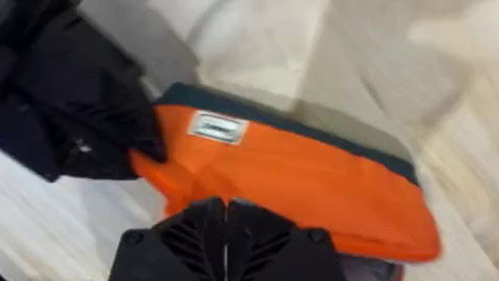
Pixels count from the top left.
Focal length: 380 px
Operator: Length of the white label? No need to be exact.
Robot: 38 millimetres
